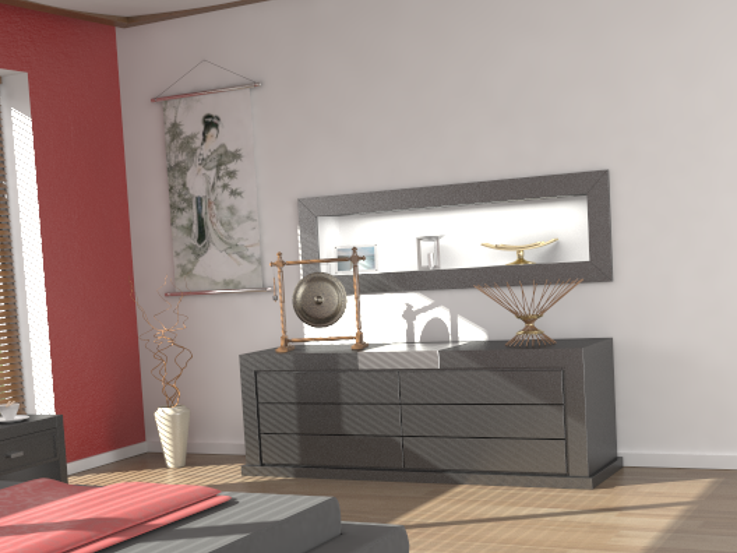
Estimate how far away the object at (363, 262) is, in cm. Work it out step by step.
Opposite edges: (336, 254), (376, 254)
True size ≈ 20.5 cm
Size in pixels = 376 - 336 = 40 px
Focal length ≈ 1240 px
Distance from the camera = focal length * true size / size in pixels = 1240 * 20.5 / 40 = 635.5 cm
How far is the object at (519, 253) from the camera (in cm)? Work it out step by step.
Opposite edges: (481, 245), (558, 240)
True size ≈ 37.3 cm
Size in pixels = sqrt((558 - 481)^2 + (245 - 240)^2) = 77 px
Distance from the camera = focal length * true size / size in pixels = 1240 * 37.3 / 77 = 600.7 cm
